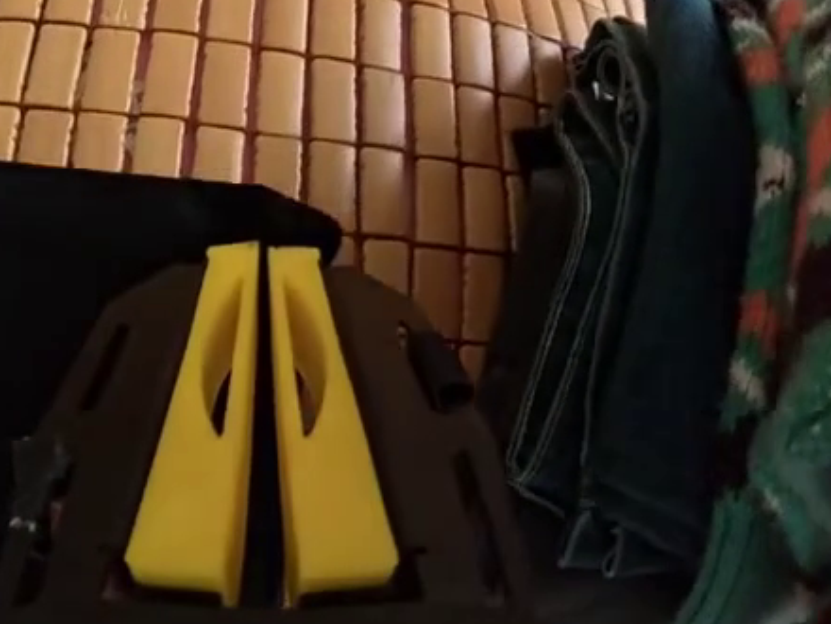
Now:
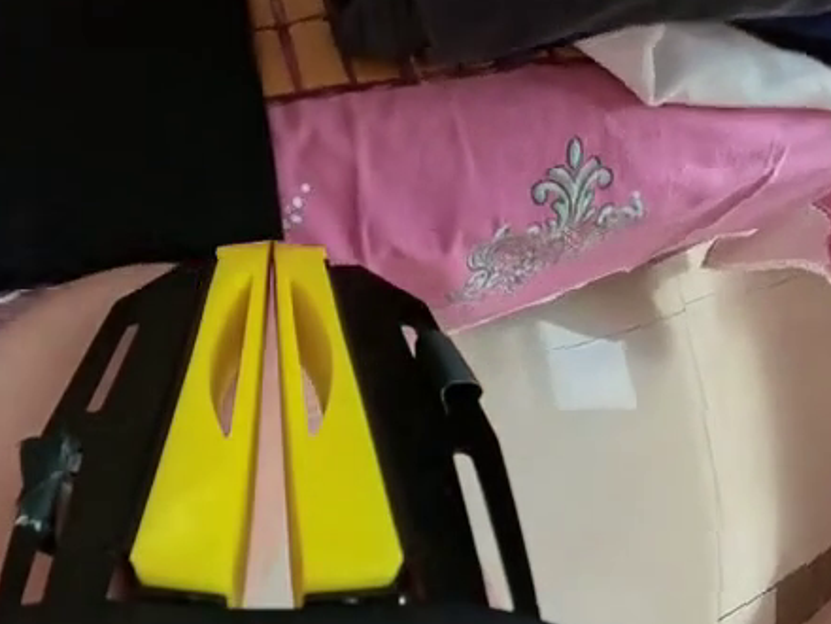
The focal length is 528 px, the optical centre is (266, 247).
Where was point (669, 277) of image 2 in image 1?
hidden
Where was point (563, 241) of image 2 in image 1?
out of view
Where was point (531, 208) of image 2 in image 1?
out of view
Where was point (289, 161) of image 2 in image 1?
out of view
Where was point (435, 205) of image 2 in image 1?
out of view
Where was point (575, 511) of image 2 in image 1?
out of view
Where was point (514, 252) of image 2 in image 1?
out of view
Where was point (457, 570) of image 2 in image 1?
on the gripper
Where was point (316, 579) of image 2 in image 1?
on the gripper
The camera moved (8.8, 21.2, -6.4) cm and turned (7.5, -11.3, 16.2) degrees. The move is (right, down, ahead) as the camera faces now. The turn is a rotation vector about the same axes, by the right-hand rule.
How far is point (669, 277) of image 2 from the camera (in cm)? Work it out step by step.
Same point in image 1: hidden, so can't triangulate
Depth by eye ≈ 67.4 cm
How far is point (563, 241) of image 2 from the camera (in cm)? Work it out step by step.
Same point in image 1: out of view, so can't triangulate
Depth by eye ≈ 25.1 cm
